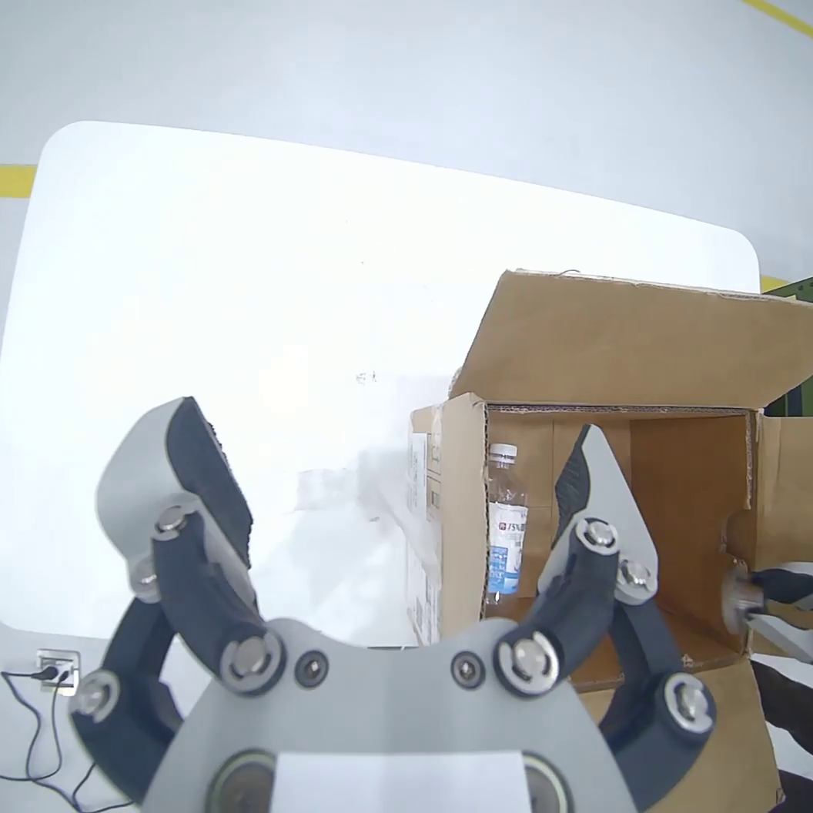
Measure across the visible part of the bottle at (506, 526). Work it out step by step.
Actual size ≈ 16.0 cm
Opposite edges: (505, 595), (509, 444)
Size in the image = √((509 - 505)² + (595 - 444)²) = 151 px
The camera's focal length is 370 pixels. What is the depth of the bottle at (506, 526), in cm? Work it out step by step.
Depth = focal length × actual size / size in the image = 370 × 16.0 / 151 = 39.2 cm
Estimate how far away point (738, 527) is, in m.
0.337
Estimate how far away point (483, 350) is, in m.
0.234
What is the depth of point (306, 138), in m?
1.031
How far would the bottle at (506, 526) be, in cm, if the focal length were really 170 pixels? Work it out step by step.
Depth = focal length × actual size / size in the image = 170 × 16.0 / 151 = 18.0 cm
